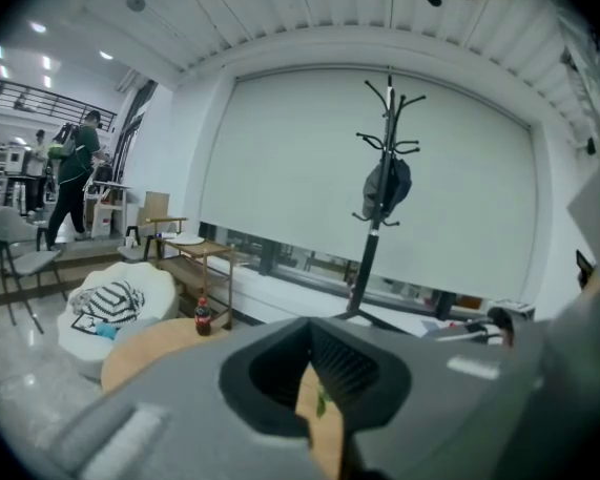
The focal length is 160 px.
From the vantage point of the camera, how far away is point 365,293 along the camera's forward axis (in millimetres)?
1327

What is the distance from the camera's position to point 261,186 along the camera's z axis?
134.9cm

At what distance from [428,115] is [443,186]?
645mm

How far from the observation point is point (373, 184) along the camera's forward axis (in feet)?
2.253

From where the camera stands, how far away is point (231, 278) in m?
1.081

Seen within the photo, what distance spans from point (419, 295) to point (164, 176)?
118.93 inches

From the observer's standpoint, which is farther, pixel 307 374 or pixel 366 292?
pixel 366 292

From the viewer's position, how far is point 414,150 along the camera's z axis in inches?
21.37

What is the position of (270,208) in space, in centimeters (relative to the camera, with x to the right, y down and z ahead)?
(-25.3, -27.1, 133.7)

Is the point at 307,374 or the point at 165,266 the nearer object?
the point at 307,374

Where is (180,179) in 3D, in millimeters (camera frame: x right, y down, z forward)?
(-1278, -647, 1401)

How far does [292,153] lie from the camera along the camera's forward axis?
125.1 cm

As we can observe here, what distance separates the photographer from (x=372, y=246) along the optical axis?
65.6 centimetres

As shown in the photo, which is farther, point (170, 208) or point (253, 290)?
point (170, 208)

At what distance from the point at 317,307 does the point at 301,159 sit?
1178 millimetres

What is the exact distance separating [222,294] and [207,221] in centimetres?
79.4

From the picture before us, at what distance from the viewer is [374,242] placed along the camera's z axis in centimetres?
65.2

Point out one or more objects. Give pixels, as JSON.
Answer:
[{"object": "table", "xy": [153, 343]}]
